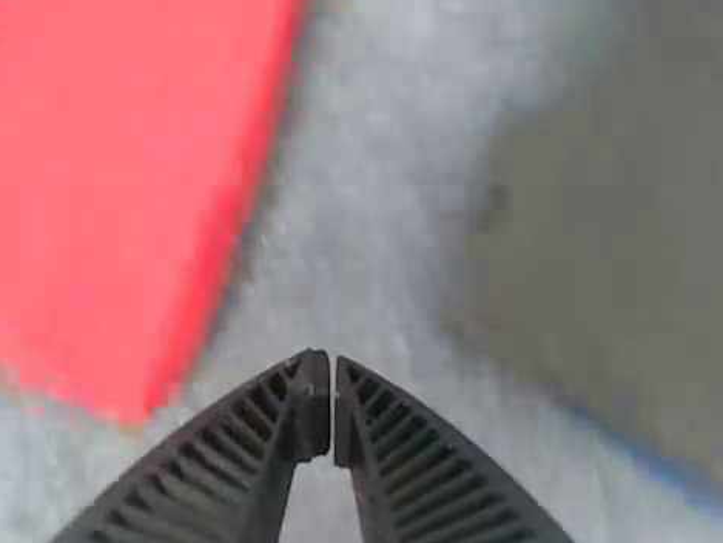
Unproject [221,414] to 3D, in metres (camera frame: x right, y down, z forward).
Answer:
(-0.022, 0.023, 0.112)

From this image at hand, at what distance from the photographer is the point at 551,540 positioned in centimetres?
8.6

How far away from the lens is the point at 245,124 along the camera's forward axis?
219 millimetres

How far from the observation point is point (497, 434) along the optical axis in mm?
238

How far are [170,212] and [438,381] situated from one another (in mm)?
104

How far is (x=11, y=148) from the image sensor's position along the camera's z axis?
211mm

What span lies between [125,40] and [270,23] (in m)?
0.044

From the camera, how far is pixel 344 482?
0.764 feet

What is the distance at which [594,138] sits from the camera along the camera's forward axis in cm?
19.2

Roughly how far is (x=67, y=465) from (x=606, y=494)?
18.1 cm

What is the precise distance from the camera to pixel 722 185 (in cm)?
19.0

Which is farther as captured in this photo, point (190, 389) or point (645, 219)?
point (190, 389)

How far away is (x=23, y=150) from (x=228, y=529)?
0.164 metres

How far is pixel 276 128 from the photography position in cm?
22.4

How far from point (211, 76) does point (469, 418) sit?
0.460ft

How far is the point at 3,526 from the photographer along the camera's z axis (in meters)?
0.221

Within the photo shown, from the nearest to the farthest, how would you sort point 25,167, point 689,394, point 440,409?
point 689,394, point 25,167, point 440,409

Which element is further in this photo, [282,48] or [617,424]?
[282,48]

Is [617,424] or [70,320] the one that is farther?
[70,320]

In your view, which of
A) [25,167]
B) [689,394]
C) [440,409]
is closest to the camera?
[689,394]

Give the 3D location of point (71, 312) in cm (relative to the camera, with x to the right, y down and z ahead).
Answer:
(-8.9, 1.2, 21.6)

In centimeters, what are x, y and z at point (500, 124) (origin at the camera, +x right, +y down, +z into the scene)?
(4.7, -5.0, 23.2)

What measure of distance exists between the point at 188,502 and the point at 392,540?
0.027 m
